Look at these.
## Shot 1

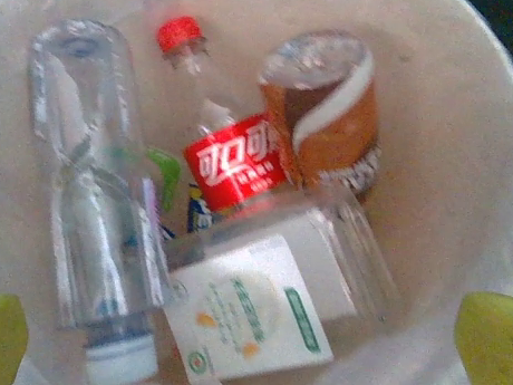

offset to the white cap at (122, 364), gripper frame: 49 millimetres to the left, then 90 millimetres down, then 57 millimetres forward
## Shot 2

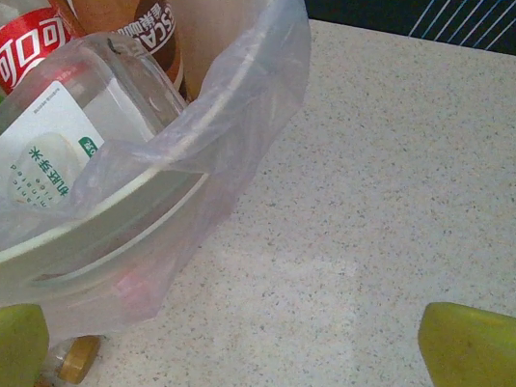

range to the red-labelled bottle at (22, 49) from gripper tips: 206 millimetres
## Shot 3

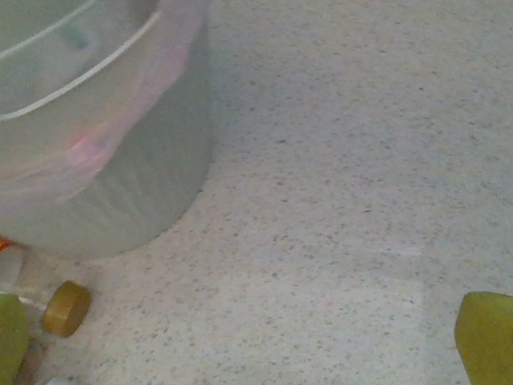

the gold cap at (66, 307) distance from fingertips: 272 millimetres
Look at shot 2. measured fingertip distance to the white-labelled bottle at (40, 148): 126 millimetres
